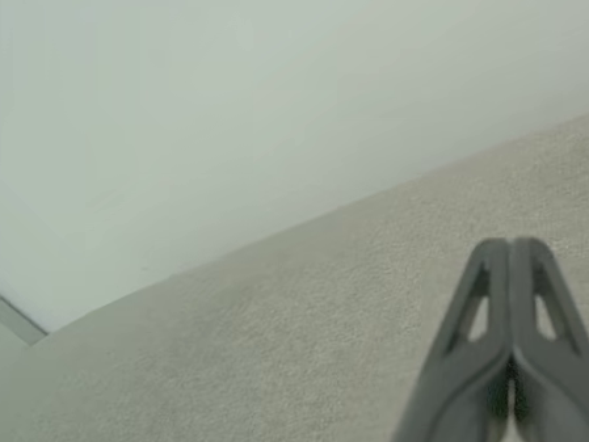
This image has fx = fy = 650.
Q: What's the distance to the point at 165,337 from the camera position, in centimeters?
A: 56.4 centimeters
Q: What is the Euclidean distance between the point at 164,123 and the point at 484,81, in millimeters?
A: 399 millimeters
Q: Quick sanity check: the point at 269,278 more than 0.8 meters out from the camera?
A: No
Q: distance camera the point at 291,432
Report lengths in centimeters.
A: 35.5 centimeters
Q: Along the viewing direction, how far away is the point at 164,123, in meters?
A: 0.859 meters
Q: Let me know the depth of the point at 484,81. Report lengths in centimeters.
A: 66.3 centimeters
